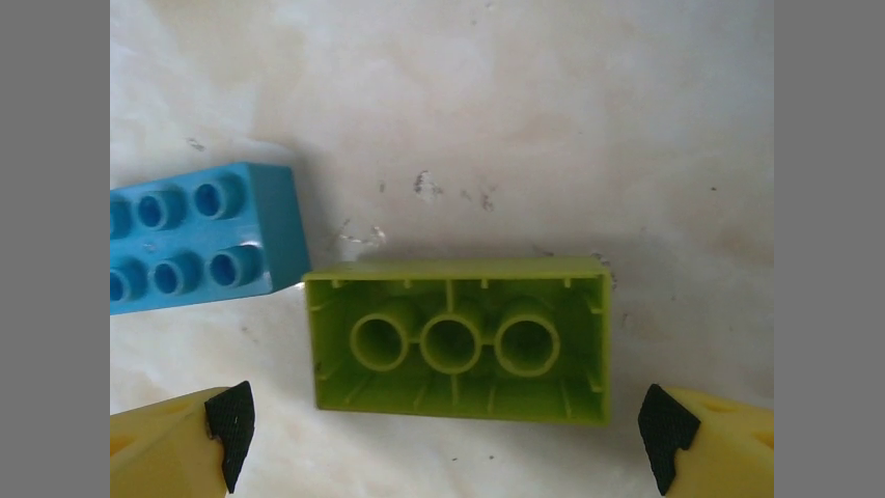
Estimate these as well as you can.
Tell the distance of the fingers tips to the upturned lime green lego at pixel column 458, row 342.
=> The gap is 0.015 metres.
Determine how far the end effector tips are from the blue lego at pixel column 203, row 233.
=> The fingertips are 0.072 metres from the blue lego at pixel column 203, row 233.
